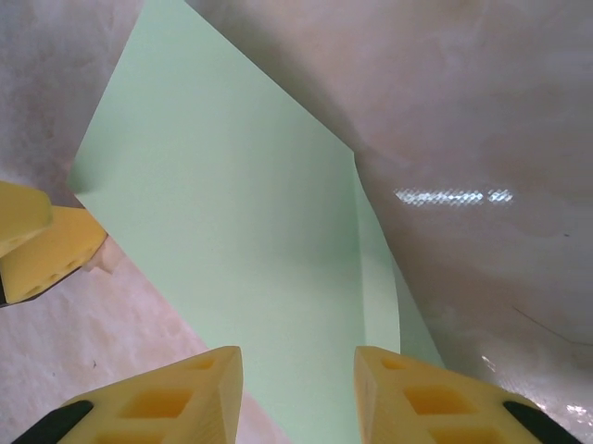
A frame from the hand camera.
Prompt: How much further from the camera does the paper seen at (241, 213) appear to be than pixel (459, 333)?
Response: 2.0 centimetres

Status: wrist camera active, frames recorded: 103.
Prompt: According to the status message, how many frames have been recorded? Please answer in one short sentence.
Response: The status message reports that 103 frames have been recorded.

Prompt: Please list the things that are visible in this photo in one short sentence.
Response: The photo shows a folded pale green sheet on a shiny mottled surface, two yellow gripper fingers at the bottom edge, and a yellow and black object at the left edge.

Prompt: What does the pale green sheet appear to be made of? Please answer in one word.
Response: Paper

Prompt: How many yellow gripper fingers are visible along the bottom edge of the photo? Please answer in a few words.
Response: Two gripper fingers

